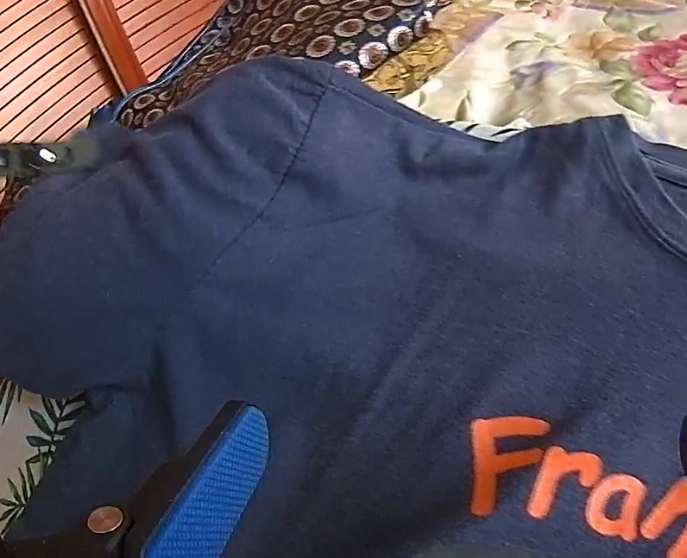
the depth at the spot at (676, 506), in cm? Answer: It's 11.3 cm away.
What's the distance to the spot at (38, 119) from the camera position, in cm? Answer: Roughly 68.0 cm.
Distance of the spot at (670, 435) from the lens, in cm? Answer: Somewhere near 12.7 cm.
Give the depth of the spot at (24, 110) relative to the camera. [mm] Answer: Its depth is about 660 mm.
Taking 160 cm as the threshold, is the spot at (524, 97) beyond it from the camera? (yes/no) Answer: no
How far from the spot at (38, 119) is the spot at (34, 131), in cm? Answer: ~1.8 cm
